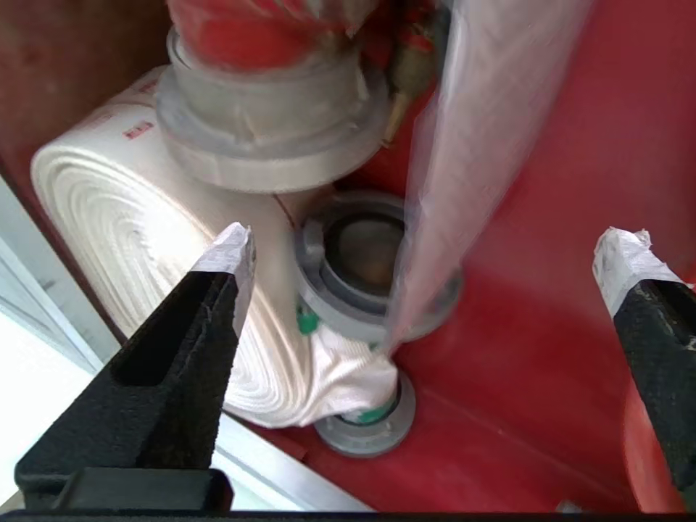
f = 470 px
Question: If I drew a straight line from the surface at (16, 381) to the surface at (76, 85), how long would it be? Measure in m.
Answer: roughly 0.368 metres

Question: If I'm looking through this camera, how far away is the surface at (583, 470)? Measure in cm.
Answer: Somewhere near 43.8 centimetres.

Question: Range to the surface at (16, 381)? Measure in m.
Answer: 0.528 metres or so.

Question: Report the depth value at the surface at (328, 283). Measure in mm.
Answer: It's about 268 millimetres away.

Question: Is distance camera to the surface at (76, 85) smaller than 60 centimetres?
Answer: Yes.

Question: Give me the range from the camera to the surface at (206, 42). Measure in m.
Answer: About 0.168 metres from the camera.

